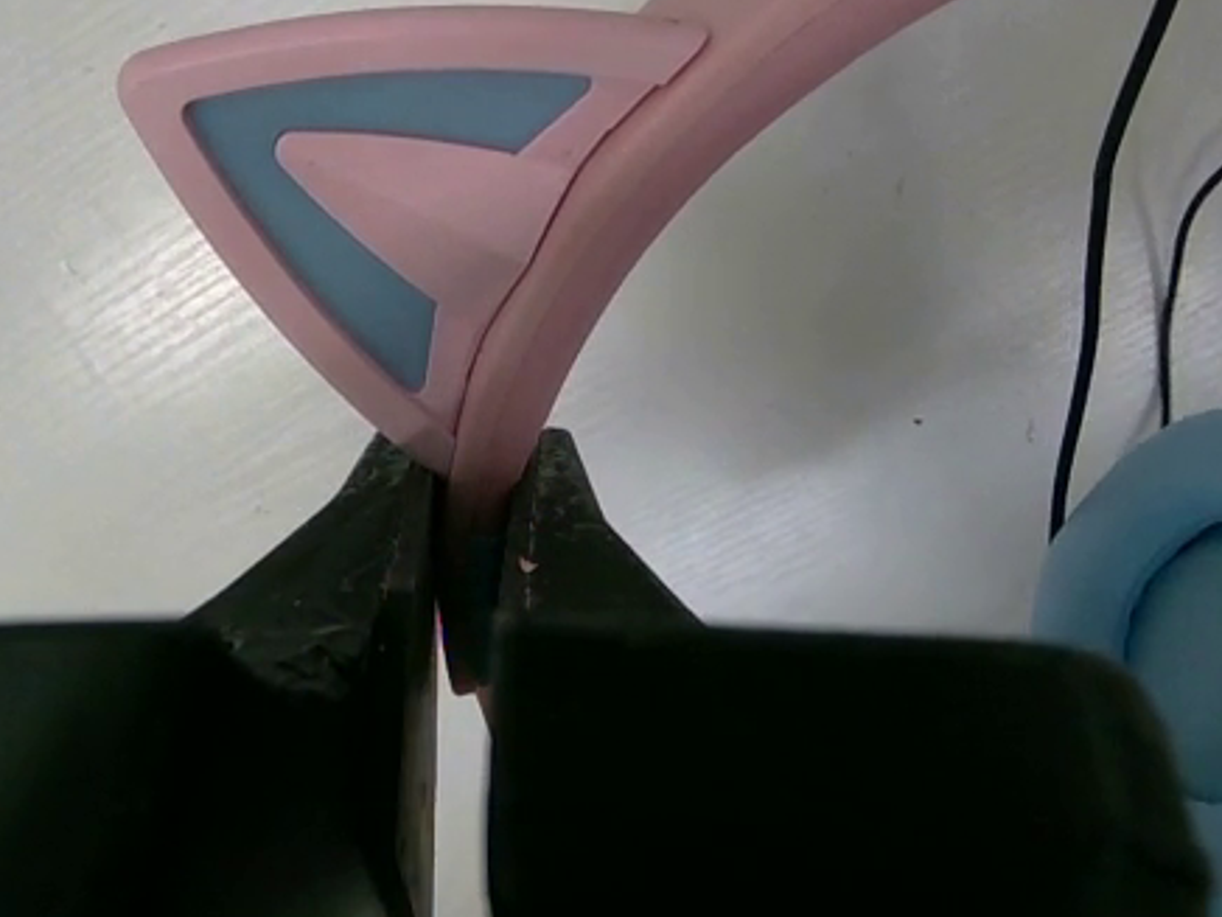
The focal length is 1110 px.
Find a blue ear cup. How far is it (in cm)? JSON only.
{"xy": [1209, 567], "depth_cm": 17.2}
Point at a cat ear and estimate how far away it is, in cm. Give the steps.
Pixel: (374, 166)
Edges: (213, 35), (542, 234)
Apparent span = √((542 - 213)² + (234 - 35)²) = 385 px
Actual span ≈ 3.6 cm
Depth = focal length · actual span / apparent span = 1110 · 3.6 / 385 = 10.4 cm
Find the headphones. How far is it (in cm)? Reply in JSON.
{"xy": [430, 189], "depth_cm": 10.6}
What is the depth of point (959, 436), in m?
0.315
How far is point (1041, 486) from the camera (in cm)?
31.7
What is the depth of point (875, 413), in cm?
31.5
